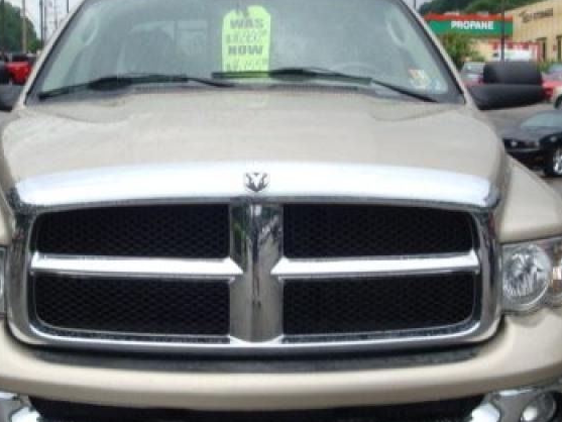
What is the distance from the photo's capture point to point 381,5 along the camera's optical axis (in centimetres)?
468

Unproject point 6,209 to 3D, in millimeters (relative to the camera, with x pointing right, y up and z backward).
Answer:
(-776, 5, -2861)

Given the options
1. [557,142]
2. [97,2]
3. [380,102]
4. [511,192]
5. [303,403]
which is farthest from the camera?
[557,142]

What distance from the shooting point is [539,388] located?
2817 mm

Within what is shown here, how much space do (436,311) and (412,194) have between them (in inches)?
13.3

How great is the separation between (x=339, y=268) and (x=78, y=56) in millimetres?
2055

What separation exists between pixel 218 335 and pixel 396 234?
0.55 metres

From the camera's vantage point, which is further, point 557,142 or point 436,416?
point 557,142

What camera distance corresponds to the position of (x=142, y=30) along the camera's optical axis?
4.32 metres

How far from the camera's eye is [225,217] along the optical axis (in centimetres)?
269

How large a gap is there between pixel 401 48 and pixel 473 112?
63cm

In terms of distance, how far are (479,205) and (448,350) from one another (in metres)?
0.40

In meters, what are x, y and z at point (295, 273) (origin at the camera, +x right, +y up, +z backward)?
(0.04, -0.16, -2.70)

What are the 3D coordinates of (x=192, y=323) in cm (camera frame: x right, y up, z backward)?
(-24, -30, -272)

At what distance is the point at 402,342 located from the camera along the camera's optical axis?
109 inches

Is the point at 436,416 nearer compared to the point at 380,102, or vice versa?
the point at 436,416

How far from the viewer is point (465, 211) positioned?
2773 millimetres

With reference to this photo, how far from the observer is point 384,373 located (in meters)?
2.68

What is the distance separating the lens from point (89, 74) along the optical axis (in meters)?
4.19

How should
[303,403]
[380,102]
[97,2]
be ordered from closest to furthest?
1. [303,403]
2. [380,102]
3. [97,2]

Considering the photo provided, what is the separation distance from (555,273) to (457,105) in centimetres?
115

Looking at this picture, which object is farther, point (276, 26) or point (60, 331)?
point (276, 26)

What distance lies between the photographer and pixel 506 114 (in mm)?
36261
